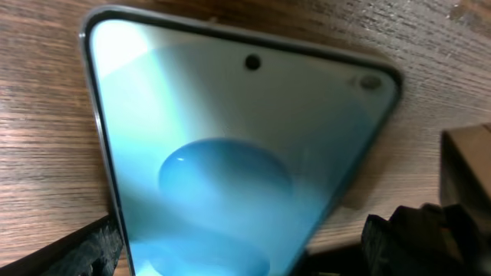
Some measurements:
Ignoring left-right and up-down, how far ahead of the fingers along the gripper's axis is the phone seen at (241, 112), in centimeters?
0.6 cm
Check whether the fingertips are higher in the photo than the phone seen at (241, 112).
no
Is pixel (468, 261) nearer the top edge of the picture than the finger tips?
no
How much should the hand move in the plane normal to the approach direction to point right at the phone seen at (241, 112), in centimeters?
left: 0.1 cm; up: 4.4 cm
